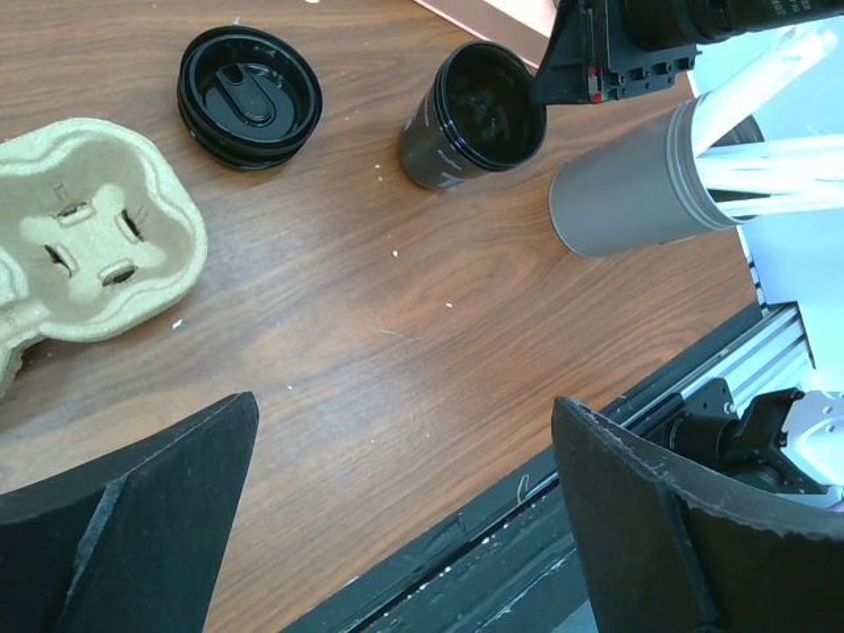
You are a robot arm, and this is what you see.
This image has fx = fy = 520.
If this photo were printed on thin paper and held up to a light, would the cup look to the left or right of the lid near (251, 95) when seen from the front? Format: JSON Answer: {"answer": "right"}
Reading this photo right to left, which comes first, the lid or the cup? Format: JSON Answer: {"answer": "the cup"}
